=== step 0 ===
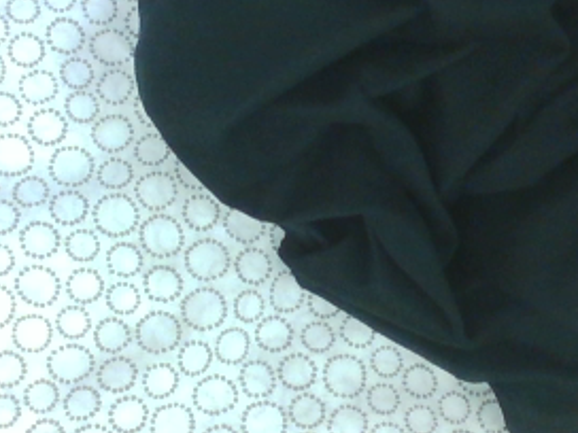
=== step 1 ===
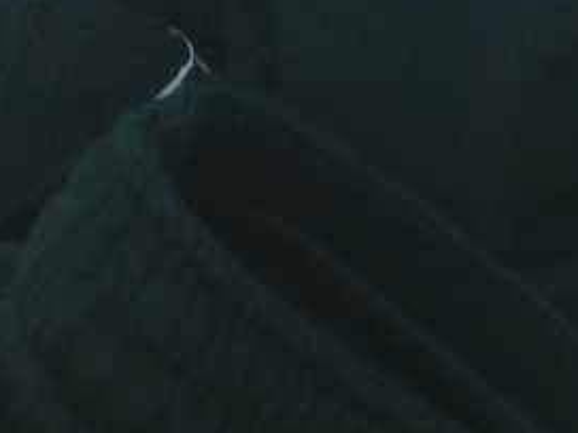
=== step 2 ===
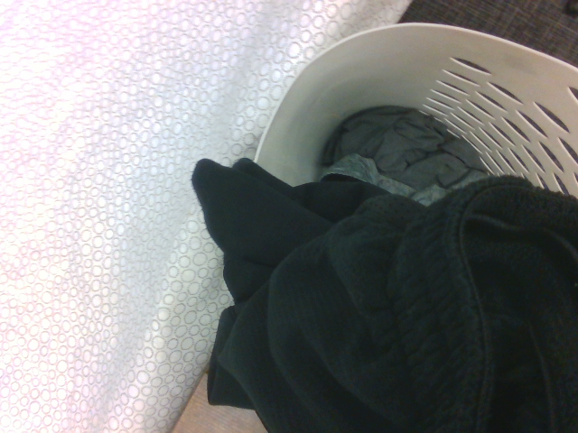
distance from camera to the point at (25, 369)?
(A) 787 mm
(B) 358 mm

A

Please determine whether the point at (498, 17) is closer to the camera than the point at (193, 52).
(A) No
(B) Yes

A

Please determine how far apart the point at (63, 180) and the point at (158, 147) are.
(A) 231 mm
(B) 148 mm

B

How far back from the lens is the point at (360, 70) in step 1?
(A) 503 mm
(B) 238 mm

B

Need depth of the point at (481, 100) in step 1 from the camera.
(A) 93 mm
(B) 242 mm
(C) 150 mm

B

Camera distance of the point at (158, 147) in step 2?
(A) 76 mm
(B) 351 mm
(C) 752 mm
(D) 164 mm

C

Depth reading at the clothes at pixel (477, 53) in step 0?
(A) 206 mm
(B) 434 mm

B

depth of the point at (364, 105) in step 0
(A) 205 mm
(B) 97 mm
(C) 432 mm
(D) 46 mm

C

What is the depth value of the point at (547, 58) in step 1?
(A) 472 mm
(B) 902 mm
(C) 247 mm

C

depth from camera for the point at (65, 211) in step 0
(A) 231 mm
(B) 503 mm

B

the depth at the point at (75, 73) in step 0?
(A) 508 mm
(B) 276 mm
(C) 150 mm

A

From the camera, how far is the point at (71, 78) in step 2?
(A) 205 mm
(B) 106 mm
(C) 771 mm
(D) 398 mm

C

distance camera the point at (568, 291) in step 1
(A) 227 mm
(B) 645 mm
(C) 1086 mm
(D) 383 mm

A

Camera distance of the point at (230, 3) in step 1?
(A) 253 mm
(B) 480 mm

A

